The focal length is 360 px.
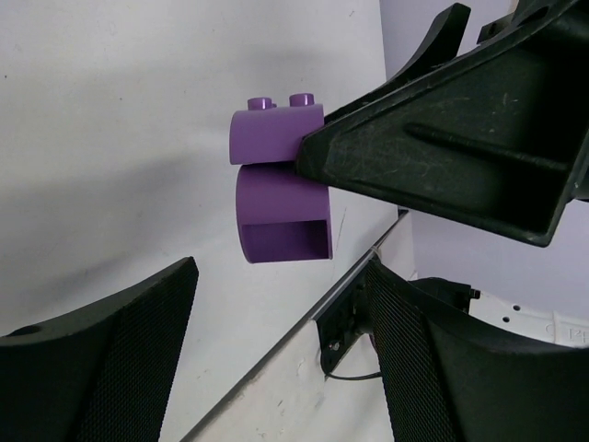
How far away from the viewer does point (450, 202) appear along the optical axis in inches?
4.18

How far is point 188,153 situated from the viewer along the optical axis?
0.260 meters

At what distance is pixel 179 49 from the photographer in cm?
25.2

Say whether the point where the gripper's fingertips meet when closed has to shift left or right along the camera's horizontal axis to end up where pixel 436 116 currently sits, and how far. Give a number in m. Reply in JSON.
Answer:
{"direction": "right", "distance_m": 0.047}

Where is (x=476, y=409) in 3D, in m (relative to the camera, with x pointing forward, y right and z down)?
(0.062, 0.032, 0.033)

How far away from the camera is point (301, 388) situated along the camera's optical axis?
0.385 m

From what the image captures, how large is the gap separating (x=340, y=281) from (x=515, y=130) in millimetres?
380

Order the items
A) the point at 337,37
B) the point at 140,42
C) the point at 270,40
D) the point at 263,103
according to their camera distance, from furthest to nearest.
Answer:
the point at 337,37, the point at 270,40, the point at 140,42, the point at 263,103

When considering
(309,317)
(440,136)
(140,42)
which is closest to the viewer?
(440,136)

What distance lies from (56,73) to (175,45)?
8.8cm

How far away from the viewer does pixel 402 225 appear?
0.664m

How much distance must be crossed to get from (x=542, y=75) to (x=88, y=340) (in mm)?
136

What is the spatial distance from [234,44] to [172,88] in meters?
0.083

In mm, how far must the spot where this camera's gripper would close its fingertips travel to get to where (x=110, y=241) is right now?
121

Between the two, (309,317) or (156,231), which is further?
(309,317)

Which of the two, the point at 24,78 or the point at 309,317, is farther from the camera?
the point at 309,317

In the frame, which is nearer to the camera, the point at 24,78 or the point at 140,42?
the point at 24,78

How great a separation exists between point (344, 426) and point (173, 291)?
474mm

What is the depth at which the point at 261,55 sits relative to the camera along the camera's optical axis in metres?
0.329

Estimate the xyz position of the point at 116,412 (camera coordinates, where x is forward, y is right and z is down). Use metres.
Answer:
(0.085, -0.042, 0.045)

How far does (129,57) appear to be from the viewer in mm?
220

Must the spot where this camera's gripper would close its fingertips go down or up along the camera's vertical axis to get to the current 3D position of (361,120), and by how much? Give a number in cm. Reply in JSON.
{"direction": "up", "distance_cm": 4.7}

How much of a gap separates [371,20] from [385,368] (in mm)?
563

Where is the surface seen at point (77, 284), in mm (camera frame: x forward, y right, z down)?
(197, -119, 34)

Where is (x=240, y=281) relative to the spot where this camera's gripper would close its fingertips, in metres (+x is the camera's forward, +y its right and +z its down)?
(0.159, -0.039, 0.032)

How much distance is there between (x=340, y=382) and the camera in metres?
0.485

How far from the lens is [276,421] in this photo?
349mm
